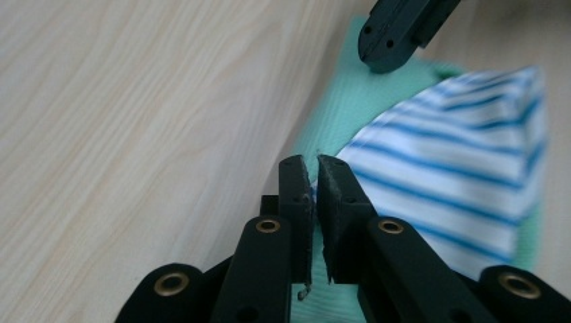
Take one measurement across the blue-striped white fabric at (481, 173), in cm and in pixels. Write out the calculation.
Actual span ≈ 8.7 cm
Edges: (423, 91), (518, 225)
Span in pixels = √((518 − 423)² + (225 − 91)²) = 164 px
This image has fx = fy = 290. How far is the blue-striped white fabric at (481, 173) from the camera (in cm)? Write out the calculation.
Distance from the camera = focal length × actual span / span in pixels = 290 × 8.7 / 164 = 15.4 cm
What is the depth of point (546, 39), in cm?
19.8
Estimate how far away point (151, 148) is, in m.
0.176
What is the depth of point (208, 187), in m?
0.165
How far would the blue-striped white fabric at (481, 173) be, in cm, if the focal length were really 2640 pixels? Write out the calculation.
Distance from the camera = focal length × actual span / span in pixels = 2640 × 8.7 / 164 = 140.0 cm
